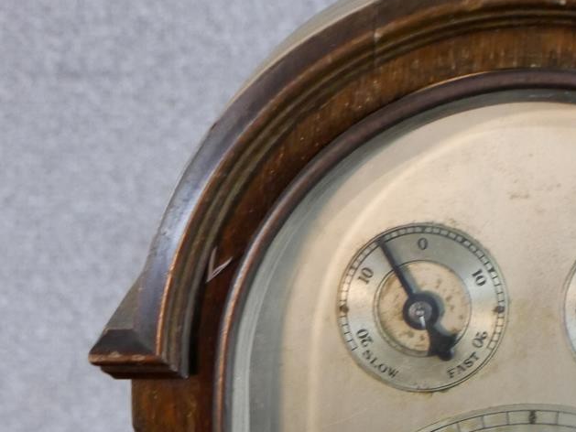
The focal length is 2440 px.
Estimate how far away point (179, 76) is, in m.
0.991
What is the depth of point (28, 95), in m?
0.990
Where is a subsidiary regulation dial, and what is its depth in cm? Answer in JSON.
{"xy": [422, 307], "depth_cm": 75.1}
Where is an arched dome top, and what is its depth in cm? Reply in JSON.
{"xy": [530, 37], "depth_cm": 72.0}
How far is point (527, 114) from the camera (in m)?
0.736
